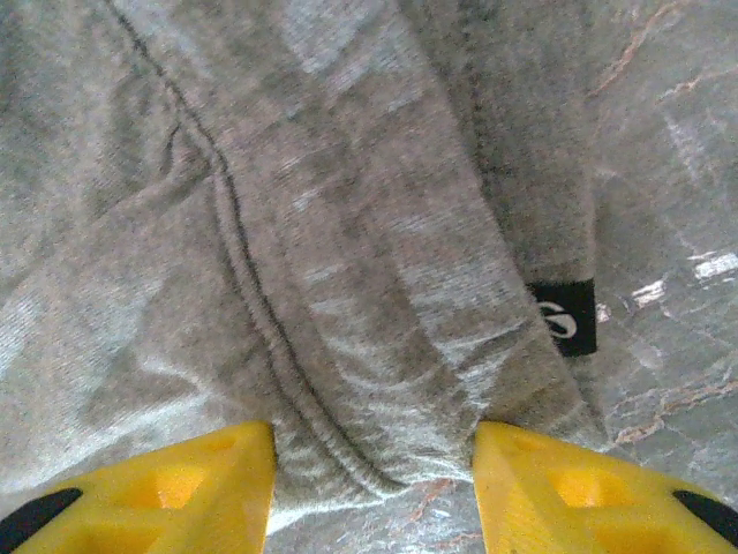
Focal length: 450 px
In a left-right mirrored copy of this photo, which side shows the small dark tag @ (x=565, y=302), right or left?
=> left
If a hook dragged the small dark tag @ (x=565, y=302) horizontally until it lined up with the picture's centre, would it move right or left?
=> left
